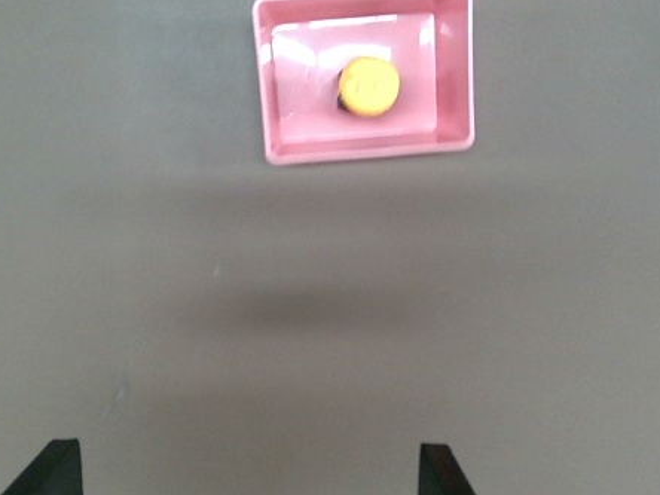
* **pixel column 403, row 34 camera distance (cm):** 45.0
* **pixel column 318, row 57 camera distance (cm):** 44.9
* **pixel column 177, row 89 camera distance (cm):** 44.9
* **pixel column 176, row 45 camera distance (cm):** 44.2
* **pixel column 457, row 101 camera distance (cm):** 43.1
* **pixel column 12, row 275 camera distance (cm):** 47.2
